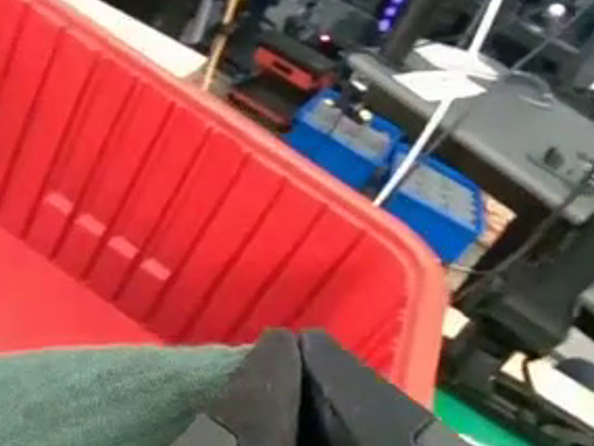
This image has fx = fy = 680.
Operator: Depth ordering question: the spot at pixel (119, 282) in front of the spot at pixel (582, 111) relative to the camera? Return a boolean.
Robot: true
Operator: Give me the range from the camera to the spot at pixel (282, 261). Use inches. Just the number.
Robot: 19.7
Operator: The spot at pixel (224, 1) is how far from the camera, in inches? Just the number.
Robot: 88.5
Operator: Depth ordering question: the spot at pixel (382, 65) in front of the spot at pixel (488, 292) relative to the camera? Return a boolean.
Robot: false
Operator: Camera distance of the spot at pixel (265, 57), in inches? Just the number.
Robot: 132.7
